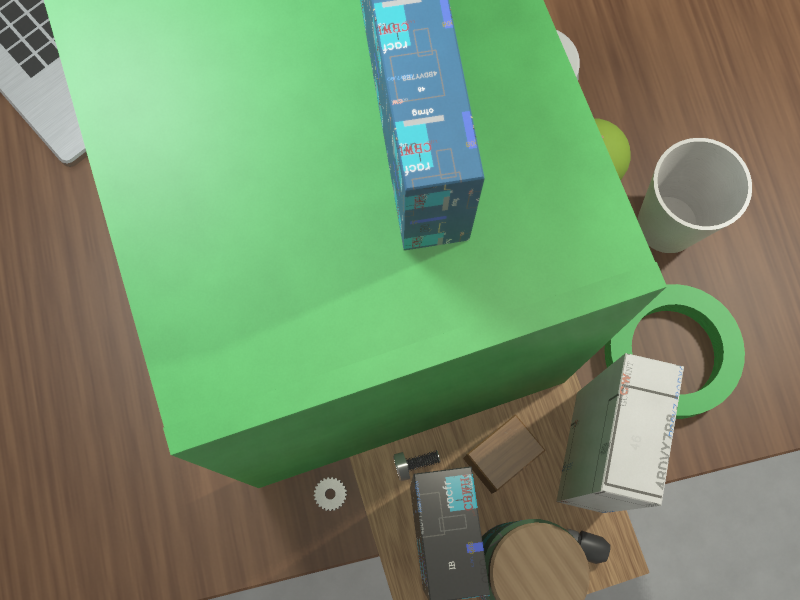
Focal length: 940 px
Query: Give the depth of the cup at pixel column 693, row 194 relative to the camera.
a. 81.5 centimetres b. 50.5 centimetres
Result: a
Query: Which one is farther, camera-wise: the surface at column 395, row 400 or the bolt at pixel column 413, row 463?
a. the bolt at pixel column 413, row 463 b. the surface at column 395, row 400
Result: a
Query: Find the depth of the surface at column 539, row 447.
a. 73.9 centimetres b. 115.1 centimetres
Result: a
Query: How far does the camera sit from the surface at column 126, row 35?
a. 34.4 centimetres b. 52.8 centimetres
Result: b
Query: What depth does the camera see the box at pixel column 621, row 436 at?
a. 61.1 centimetres b. 132.9 centimetres
Result: a
Query: Depth to the surface at column 125, row 551, please.
a. 76.1 centimetres b. 41.5 centimetres c. 22.6 centimetres
Result: a
Query: How far away does the surface at column 23, row 41 sit from the point where this was shot?
a. 152.6 centimetres b. 85.9 centimetres c. 481.7 centimetres d. 271.2 centimetres
Result: b
